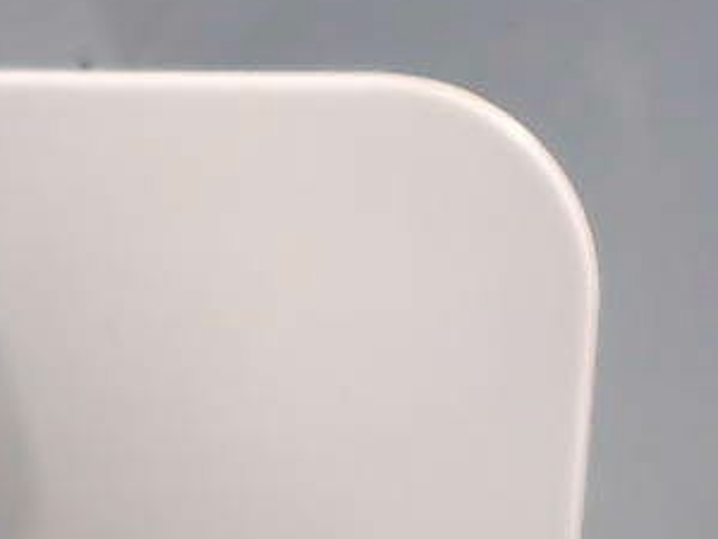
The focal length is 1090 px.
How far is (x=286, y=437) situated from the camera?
8.4 cm

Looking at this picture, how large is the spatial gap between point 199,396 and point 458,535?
0.024 m

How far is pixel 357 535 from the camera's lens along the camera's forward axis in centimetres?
8.5

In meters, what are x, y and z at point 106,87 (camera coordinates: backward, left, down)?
(-0.080, 0.018, -0.013)

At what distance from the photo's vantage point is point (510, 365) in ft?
0.281

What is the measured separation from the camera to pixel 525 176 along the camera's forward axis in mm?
85

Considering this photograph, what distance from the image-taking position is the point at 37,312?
0.262 ft

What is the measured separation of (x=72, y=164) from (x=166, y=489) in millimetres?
26

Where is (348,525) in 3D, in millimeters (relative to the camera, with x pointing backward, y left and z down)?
(-85, 1, 20)

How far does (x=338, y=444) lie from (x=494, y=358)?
0.014 m

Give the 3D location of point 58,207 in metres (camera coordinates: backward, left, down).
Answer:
(-0.079, 0.022, -0.005)

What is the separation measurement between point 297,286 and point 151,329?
0.012 metres

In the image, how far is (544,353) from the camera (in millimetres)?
86

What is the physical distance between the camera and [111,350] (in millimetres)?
81

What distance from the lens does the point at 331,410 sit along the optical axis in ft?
0.275

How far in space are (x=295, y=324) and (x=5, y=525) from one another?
2.8 cm

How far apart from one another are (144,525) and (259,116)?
0.107ft

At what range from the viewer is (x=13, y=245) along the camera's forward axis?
7.9 centimetres
